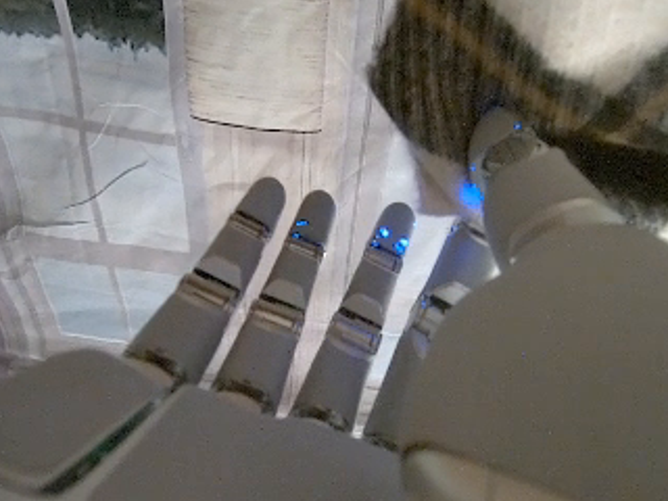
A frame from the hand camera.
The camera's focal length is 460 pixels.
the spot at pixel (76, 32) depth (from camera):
41 centimetres
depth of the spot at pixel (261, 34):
39 centimetres
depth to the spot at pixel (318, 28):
38 centimetres
